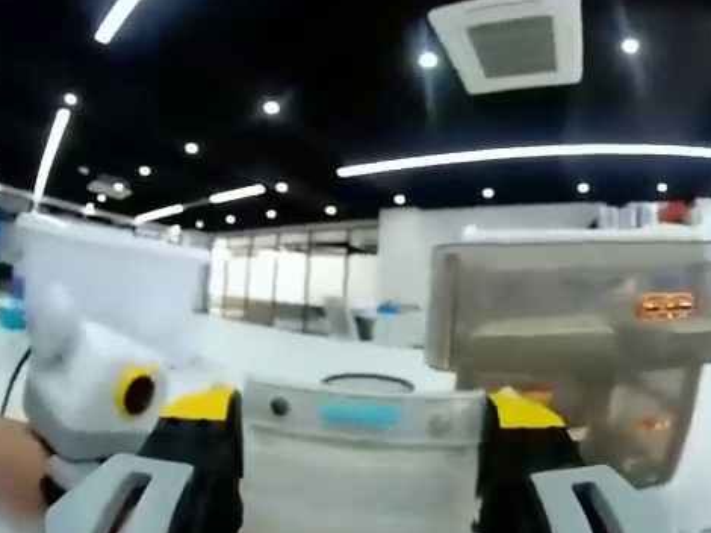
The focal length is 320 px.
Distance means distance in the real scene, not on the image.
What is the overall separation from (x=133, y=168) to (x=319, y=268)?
384.4cm

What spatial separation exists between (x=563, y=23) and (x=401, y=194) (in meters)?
3.797

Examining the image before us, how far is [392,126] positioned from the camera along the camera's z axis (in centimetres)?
309.3

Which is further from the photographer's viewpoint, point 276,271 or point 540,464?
point 276,271

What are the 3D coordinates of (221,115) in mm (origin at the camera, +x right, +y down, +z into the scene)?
(-1457, -1592, 2966)

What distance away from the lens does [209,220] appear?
241.67 inches

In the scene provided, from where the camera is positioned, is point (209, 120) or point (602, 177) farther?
point (602, 177)

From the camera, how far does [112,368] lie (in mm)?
107

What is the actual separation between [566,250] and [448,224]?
530.9 centimetres

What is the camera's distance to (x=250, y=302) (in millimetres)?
6247

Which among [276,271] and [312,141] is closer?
[312,141]

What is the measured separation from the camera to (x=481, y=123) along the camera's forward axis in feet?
9.369

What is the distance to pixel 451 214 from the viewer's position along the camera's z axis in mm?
5164

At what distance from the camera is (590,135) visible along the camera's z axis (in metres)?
2.621

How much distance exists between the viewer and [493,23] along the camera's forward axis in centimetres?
136.2

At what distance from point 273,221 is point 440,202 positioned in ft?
10.610

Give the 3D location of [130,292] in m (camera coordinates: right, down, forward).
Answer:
(-0.389, 0.051, 0.457)

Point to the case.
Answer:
(362, 479)
